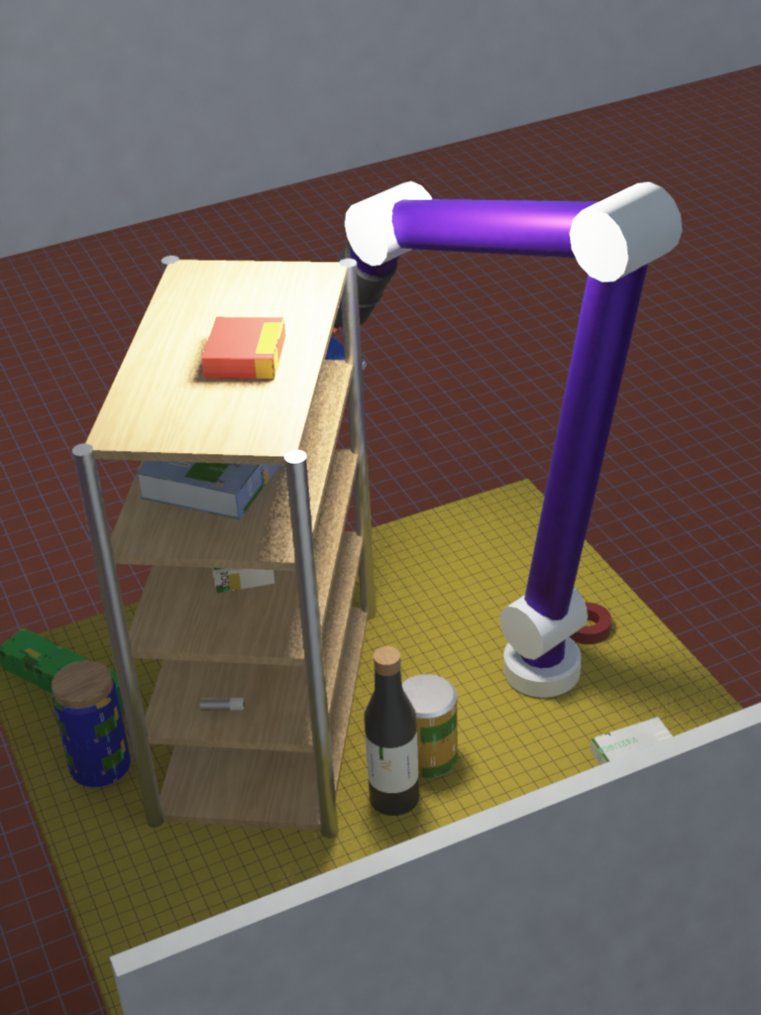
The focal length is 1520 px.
**Question:** If I'm looking through this camera, how far away is the battery located at (222, 704)?
**Answer:** around 5.7 ft

**Question:** In this picture, how far from the camera is the jar located at (90, 724)?
**Answer:** around 5.9 ft

**Question:** Given the spot at (167, 16) and the box located at (244, 347), return the one farther from the camera.
**Answer:** the spot at (167, 16)

**Question:** Let me know the depth of the bottle located at (390, 739).
**Answer:** around 5.7 ft

**Question:** Please give distance of the box located at (244, 347) from the bottle located at (390, 739).
**Answer:** around 1.6 ft

**Question:** Give the depth of the spot at (197, 736) relative to the camera.
**Answer:** around 5.6 ft

**Question:** Estimate depth: the spot at (235, 781).
**Answer:** around 6.0 ft

